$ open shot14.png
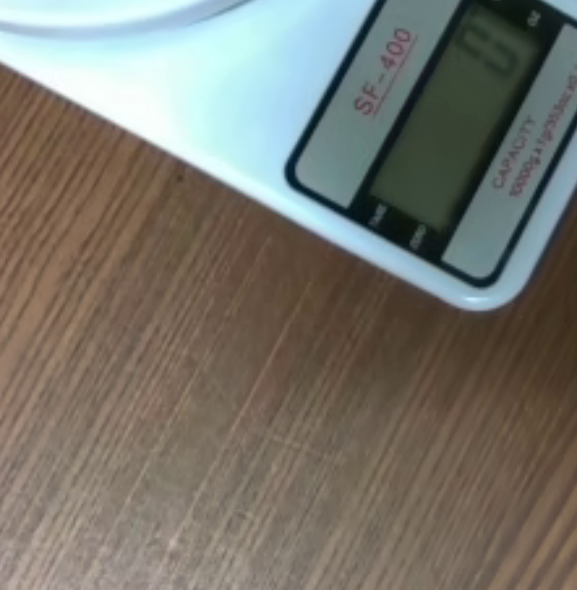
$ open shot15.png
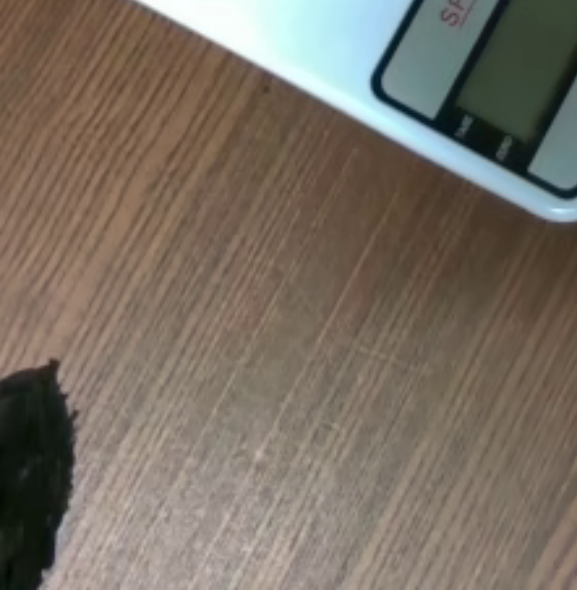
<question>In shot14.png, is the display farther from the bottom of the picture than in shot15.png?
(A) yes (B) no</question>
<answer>(B)</answer>
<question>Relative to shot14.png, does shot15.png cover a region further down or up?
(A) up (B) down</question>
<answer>(B)</answer>
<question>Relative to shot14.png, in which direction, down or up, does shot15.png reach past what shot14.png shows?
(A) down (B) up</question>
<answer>(A)</answer>
